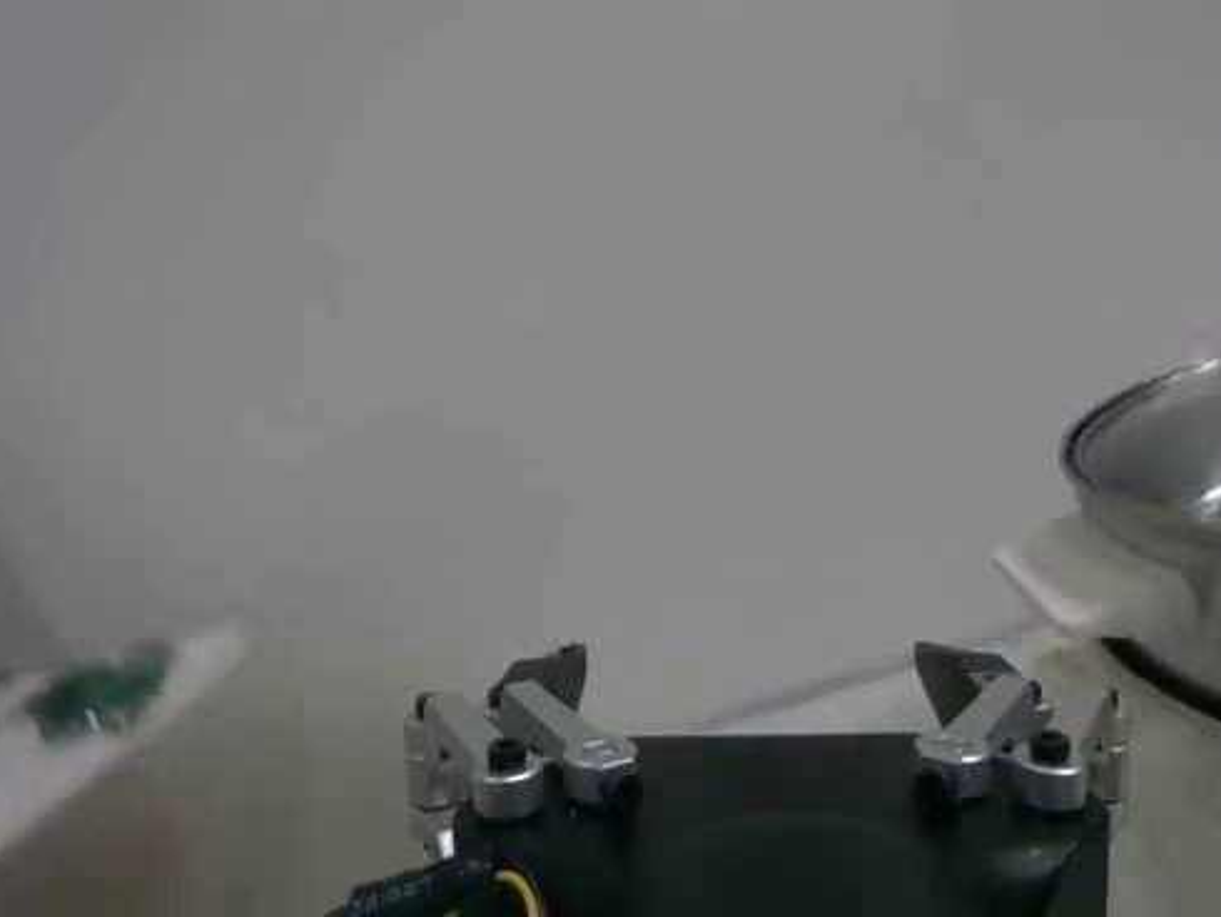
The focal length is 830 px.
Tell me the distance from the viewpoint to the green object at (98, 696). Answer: 455 mm.
